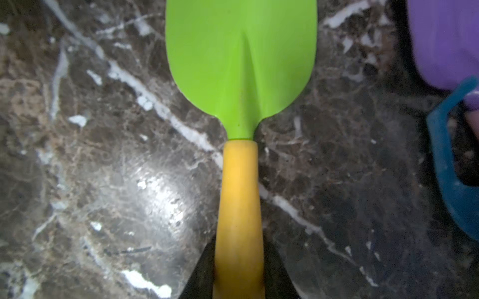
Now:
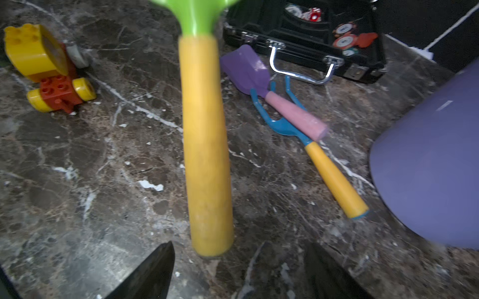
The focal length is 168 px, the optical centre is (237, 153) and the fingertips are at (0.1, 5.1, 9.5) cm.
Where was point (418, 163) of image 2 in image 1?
out of view
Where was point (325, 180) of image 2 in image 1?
out of view
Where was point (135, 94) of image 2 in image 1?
[105, 15]
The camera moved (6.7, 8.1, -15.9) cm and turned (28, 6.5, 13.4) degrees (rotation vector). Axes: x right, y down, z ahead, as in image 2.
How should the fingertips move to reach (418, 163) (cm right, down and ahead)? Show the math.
Same point in image 1: out of view, so can't triangulate
Depth by eye ≈ 17.4 cm
Right of the camera ≈ 18.9 cm
Down from the camera ≈ 0.9 cm
Offset = (right, down, depth) − fingertips = (18.9, 0.9, 17.4) − (0.1, 5.1, 9.5) = (18.8, -4.2, 7.9) cm
Would the fingertips close on that exact spot? no
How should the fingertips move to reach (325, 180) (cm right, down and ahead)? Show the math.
Same point in image 1: out of view, so can't triangulate
Depth by eye ≈ 22.1 cm
Right of the camera ≈ 11.7 cm
Down from the camera ≈ 3.3 cm
Offset = (right, down, depth) − fingertips = (11.7, 3.3, 22.1) − (0.1, 5.1, 9.5) = (11.6, -1.8, 12.6) cm
Would the fingertips close on that exact spot? no
